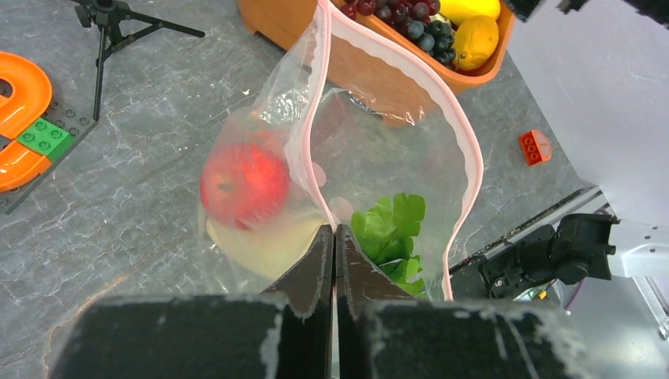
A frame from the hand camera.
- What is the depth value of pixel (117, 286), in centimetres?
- ~35.5 centimetres
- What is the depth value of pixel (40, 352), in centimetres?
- ~31.8 centimetres
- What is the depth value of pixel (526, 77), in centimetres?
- ~75.9 centimetres
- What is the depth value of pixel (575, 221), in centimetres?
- ~47.9 centimetres
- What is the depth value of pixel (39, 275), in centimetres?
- ~33.4 centimetres
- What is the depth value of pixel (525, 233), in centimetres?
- ~59.6 centimetres
